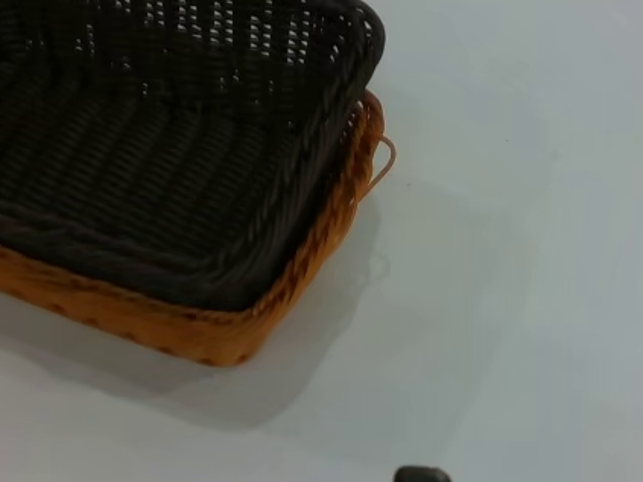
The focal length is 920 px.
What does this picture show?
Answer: A dark woven basket is nested inside an orange-brown one on a plain white surface.
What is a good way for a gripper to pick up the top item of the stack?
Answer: Pinch its rim and lift straight up.
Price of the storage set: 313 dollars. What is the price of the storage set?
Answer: 313 dollars
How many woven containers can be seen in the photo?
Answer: There are two.
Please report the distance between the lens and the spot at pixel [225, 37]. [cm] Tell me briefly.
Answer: The range from the camera to the spot at pixel [225, 37] is 56.0 centimetres.
